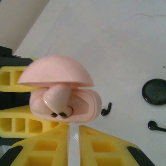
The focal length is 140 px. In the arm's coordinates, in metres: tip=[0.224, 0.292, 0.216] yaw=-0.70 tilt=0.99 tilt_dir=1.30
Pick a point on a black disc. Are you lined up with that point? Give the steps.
Black disc: at (157, 91)
Going straight down, the gripper lands at: (131, 137)
Gap right in the picture ≈ 0.058 m
Gap up in the picture ≈ 0.074 m
Picture right, in the arm's axes = (cos(yaw), sin(yaw)) = (cos(-0.70), sin(-0.70)) = (0.765, -0.644)
Picture up, in the arm's axes = (-sin(yaw), cos(yaw)) = (0.644, 0.765)
Move = gap right * picture right + gap up * picture up = 0.058 * (0.765, -0.644) + 0.074 * (0.644, 0.765) = (0.092, 0.019) m
Goal = tip + move = (0.224, 0.292) + (0.092, 0.019) = (0.316, 0.311) m
Length of the move = sqrt(0.092^2 + 0.019^2) = 0.094 m
Lined up (within 0.02 m)? 0.094 >= 0.02, so no
